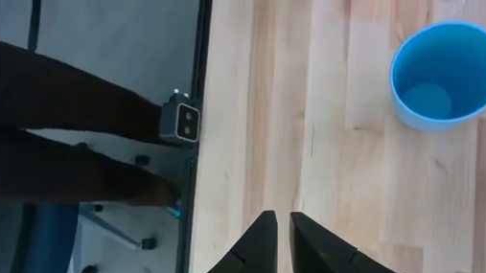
Operator: What is the projected distance from the fingertips to the blue cup near (448,71) along the approach direction? I need it in m. Digits only.
Robot: 0.216
Operator: Could you tell me the side and height adjustment to line the gripper up with the blue cup near (448,71)? I need it in m. Digits only. Positive means left and down.
Robot: (-0.169, -0.042)
